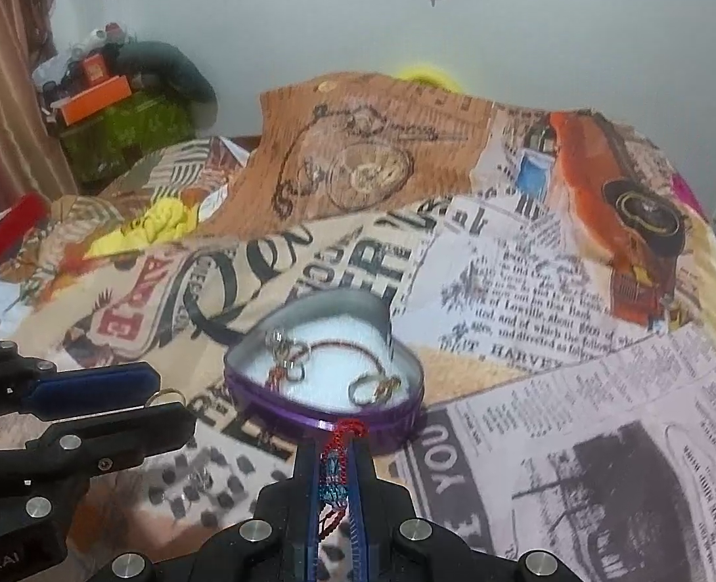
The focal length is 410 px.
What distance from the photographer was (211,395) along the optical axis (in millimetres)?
215

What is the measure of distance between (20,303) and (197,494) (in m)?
0.745

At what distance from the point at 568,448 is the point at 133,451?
0.643 feet

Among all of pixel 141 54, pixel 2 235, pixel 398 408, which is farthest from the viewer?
pixel 141 54

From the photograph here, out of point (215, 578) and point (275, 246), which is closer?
point (215, 578)

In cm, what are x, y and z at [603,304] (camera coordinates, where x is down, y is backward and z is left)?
(0.3, -25.7, -17.8)

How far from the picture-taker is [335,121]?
0.606 m

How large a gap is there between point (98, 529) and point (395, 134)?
0.606 m

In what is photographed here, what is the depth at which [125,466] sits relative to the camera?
103 mm

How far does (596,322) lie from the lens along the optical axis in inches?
9.77

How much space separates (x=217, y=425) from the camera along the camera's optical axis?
0.198m

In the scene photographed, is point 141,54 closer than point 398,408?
No

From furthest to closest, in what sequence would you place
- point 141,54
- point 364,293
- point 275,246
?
1. point 141,54
2. point 275,246
3. point 364,293

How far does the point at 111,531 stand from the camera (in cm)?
13.8

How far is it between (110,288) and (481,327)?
12.85 inches

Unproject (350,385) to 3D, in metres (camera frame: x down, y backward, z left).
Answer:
(0.048, -0.202, 0.004)

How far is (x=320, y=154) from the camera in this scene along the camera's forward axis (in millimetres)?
592

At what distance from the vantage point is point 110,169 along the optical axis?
139.3 cm

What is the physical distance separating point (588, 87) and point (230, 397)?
1421 mm

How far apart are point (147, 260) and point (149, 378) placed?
24.6cm

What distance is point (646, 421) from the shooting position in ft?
0.599

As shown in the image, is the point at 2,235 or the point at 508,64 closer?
the point at 2,235

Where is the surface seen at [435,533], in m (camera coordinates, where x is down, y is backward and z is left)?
(0.050, -0.073, -0.017)
